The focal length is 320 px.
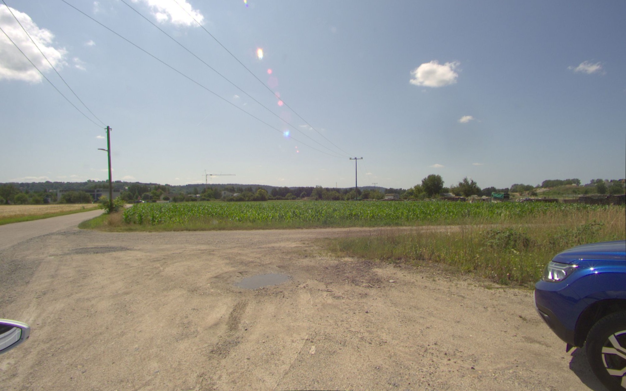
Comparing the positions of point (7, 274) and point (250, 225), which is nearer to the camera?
point (7, 274)

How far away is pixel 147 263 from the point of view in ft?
25.0

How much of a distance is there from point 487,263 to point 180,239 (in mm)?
10155

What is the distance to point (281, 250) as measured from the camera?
30.8ft

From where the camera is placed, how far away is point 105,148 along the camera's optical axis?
3068 centimetres

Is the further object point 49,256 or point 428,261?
point 49,256

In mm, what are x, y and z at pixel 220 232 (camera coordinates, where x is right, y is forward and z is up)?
(-4064, 14016, -1306)

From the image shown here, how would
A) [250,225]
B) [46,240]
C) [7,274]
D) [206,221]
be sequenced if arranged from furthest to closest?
1. [206,221]
2. [250,225]
3. [46,240]
4. [7,274]

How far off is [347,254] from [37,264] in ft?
23.8

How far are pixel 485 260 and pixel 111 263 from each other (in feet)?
27.9

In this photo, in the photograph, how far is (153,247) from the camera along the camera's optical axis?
10296mm

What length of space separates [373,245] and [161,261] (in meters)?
5.35

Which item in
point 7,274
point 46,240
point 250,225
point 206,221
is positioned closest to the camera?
point 7,274

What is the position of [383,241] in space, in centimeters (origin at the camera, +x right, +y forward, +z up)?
(200, 918, -111)

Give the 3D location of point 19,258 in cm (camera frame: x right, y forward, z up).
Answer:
(-751, 818, -139)

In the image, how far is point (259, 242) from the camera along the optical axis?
11.2m

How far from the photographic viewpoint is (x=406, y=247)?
26.1 feet

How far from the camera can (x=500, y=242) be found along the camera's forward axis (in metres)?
7.57

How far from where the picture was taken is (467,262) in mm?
6484

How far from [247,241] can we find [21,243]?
7623mm

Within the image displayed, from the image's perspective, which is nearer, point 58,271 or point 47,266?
point 58,271

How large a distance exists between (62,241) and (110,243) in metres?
2.11

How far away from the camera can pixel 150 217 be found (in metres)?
20.6
